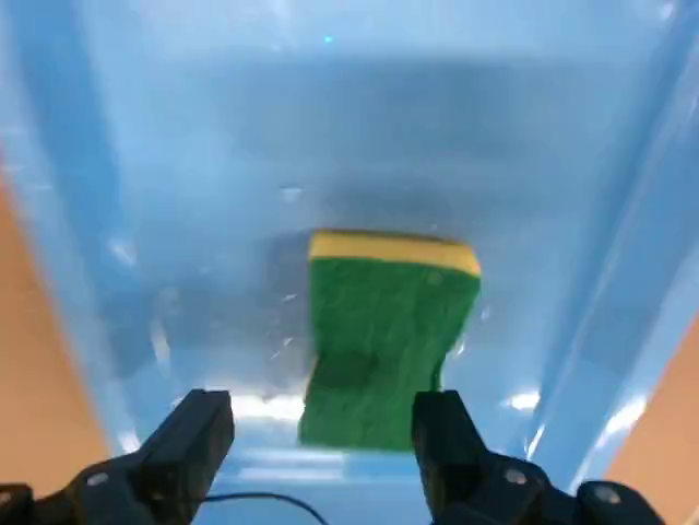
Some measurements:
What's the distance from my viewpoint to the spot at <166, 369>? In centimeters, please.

22.3 centimeters

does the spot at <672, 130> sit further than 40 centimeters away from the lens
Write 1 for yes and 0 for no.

0

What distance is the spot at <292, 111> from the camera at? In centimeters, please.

16.0 centimeters

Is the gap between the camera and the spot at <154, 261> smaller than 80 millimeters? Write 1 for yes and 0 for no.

0

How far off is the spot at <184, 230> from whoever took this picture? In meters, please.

0.184 meters

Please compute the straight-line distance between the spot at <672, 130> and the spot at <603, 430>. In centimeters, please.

14.2 centimeters

